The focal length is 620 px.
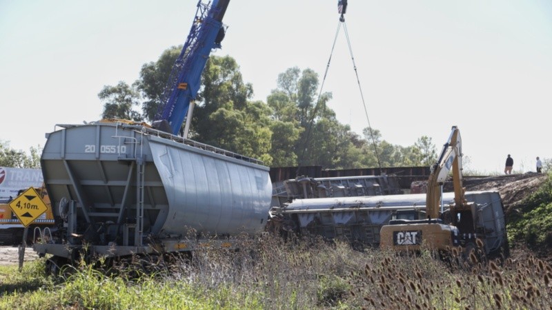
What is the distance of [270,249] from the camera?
12477 millimetres

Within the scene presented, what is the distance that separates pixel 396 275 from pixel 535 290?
2027 millimetres

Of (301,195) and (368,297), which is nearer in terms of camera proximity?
(368,297)

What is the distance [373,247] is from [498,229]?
13.8 ft

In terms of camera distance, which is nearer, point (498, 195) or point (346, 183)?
point (498, 195)

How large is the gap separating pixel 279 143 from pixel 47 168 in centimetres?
4362

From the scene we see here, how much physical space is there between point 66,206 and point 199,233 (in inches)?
124

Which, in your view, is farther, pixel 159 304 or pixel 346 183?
pixel 346 183

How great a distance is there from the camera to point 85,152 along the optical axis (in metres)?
13.8

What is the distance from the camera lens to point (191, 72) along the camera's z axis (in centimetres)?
2259

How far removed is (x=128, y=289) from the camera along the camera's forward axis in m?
9.51

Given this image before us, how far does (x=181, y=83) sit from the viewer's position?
73.6ft

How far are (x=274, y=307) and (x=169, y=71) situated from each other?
101 feet

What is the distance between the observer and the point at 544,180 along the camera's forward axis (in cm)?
2431

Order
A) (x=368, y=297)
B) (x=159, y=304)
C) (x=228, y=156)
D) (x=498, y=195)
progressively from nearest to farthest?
(x=368, y=297)
(x=159, y=304)
(x=228, y=156)
(x=498, y=195)

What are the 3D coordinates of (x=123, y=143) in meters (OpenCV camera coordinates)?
(-3.34, -0.25, 13.64)

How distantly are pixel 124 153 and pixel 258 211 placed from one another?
6.05 m

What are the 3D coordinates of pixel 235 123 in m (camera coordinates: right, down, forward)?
(-2.49, -1.94, 38.38)

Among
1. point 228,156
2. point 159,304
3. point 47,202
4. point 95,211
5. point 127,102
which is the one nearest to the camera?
point 159,304

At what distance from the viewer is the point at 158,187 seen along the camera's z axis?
45.0ft

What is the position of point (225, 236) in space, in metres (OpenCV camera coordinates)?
(-1.35, 2.20, 16.73)

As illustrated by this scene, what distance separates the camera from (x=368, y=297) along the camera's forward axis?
20.6 ft

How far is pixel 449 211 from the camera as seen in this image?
1900cm
